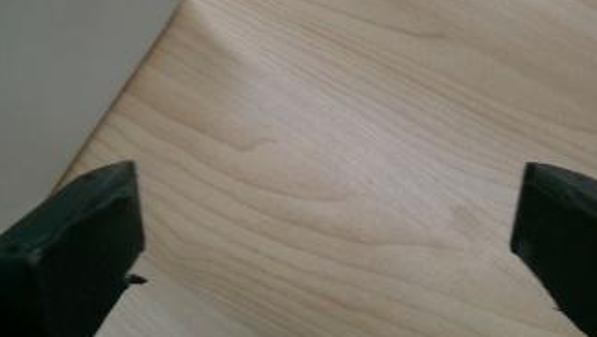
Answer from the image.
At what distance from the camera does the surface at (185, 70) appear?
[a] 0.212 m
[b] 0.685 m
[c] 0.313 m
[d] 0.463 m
[a]
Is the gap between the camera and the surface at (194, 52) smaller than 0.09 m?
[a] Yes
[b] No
[b]
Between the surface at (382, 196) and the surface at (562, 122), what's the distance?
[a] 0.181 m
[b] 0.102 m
[b]
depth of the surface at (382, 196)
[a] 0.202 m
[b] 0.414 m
[a]
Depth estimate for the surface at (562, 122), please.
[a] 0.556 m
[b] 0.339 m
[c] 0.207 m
[c]
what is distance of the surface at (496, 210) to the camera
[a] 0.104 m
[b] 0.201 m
[b]
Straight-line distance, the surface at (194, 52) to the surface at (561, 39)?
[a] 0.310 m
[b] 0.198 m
[b]
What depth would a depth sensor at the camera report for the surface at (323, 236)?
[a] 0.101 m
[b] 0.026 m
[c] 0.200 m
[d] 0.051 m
[c]
